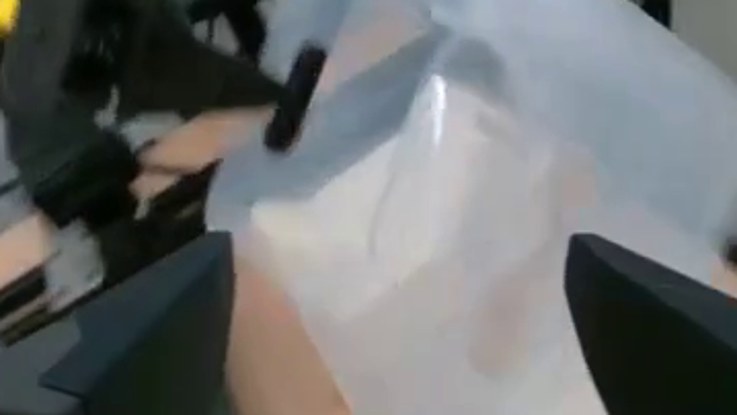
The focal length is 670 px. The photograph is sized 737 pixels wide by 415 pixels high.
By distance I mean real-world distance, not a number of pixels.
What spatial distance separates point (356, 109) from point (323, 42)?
3.6cm

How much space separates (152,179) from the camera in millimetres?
672

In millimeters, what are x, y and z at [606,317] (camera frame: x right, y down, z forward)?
(33, 15, 95)

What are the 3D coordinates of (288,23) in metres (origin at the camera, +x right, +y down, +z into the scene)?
(-0.038, -0.088, 0.310)

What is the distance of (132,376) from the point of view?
0.227 feet

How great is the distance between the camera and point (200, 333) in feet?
0.296

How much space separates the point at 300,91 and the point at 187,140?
1.434 ft

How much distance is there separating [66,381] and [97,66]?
226 millimetres

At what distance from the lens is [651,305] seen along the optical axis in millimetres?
83

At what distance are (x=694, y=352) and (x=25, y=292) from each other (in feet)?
2.182

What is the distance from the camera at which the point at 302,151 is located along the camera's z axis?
1.072 ft

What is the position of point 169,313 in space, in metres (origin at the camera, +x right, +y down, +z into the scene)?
(-0.024, 0.013, 0.079)

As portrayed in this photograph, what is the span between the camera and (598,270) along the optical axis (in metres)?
0.096

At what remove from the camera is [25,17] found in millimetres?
211

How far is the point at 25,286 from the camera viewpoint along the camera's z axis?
2.081 feet

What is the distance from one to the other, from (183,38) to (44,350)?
0.758 ft

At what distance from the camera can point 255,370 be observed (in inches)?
20.04
